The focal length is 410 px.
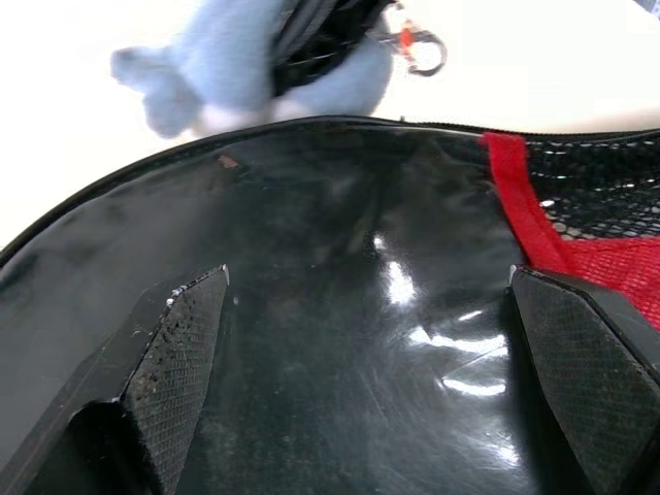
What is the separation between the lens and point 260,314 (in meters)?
0.109

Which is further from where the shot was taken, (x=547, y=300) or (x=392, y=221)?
(x=392, y=221)

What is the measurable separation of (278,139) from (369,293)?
6.1 cm

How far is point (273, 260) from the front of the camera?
0.121 metres

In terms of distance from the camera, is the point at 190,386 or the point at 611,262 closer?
the point at 190,386

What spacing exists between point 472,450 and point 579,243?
0.066m

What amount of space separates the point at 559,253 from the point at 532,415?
48 mm

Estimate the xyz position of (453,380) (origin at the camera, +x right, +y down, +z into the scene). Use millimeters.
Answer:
(29, 31, 96)

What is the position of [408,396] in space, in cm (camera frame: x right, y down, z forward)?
(1.8, 3.4, 9.4)

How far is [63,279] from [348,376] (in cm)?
8.7

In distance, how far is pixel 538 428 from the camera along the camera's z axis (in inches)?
3.36

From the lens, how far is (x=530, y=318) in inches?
3.59

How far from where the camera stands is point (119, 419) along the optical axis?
0.057 metres

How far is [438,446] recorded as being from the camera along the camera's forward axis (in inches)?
3.43

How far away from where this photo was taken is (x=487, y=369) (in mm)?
96

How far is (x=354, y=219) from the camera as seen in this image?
0.123 m

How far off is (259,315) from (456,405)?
54mm

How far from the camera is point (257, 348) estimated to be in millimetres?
102

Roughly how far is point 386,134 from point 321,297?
5.8 centimetres

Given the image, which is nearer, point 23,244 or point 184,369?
point 184,369

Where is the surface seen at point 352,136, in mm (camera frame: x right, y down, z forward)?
(7, -37, 132)
